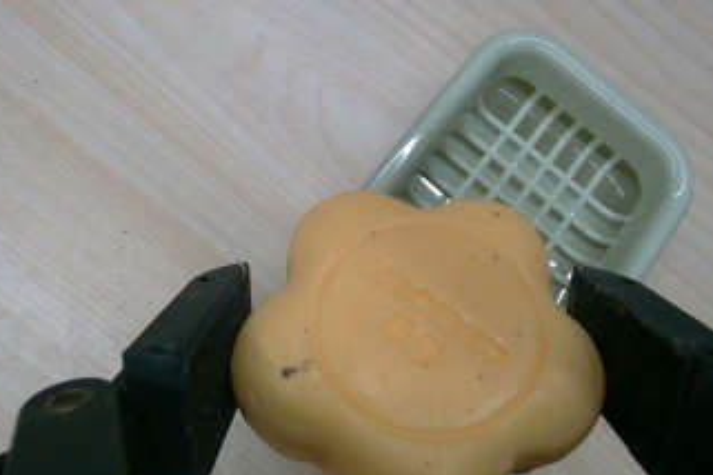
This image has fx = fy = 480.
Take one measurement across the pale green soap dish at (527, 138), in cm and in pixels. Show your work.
True size ~ 8.7 cm
Edge pixels: (437, 95), (651, 261)
Size in the image = sqrt((651 - 437)**2 + (261 - 95)**2) = 271 px
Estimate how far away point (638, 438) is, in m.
0.072
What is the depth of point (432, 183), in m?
0.168
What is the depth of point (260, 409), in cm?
6.8
